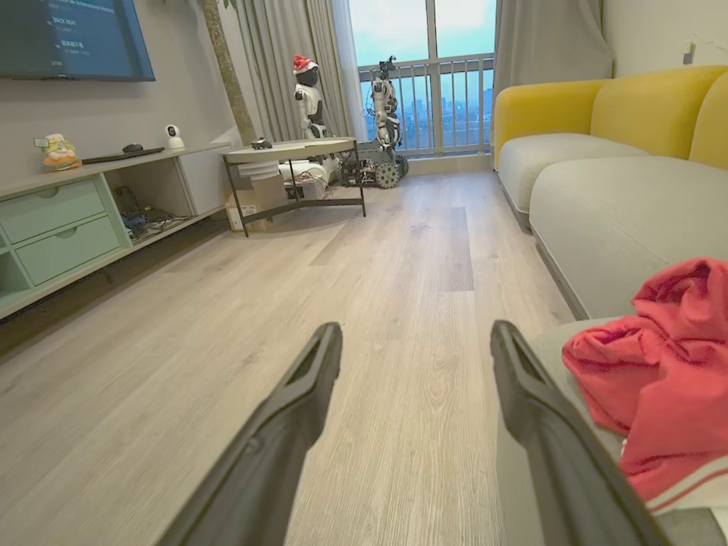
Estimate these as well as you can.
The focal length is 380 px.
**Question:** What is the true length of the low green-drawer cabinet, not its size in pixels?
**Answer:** It's 0.34 m long.

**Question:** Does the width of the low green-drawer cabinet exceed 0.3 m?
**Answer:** no

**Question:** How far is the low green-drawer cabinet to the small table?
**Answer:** I get 1.07 m.

